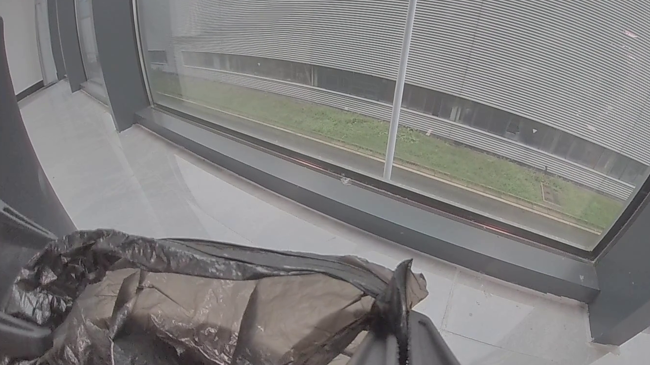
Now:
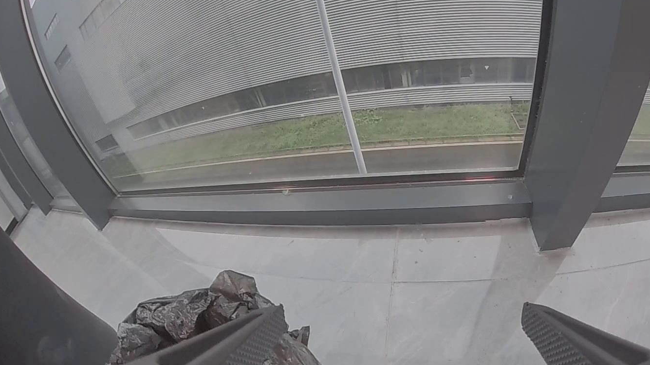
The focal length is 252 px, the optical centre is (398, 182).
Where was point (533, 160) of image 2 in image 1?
[614, 249]
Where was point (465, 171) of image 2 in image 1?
[543, 236]
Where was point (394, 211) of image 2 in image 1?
[465, 251]
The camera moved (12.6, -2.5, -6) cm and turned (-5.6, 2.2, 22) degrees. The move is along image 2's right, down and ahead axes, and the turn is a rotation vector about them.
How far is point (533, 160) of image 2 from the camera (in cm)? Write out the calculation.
Same point in image 1: (614, 249)
Lens distortion: too large to triangulate
Depth by eye ~ 41.7 cm
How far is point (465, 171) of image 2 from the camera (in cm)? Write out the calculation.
Same point in image 1: (543, 236)
Lens distortion: too large to triangulate
Depth by eye ~ 49.1 cm
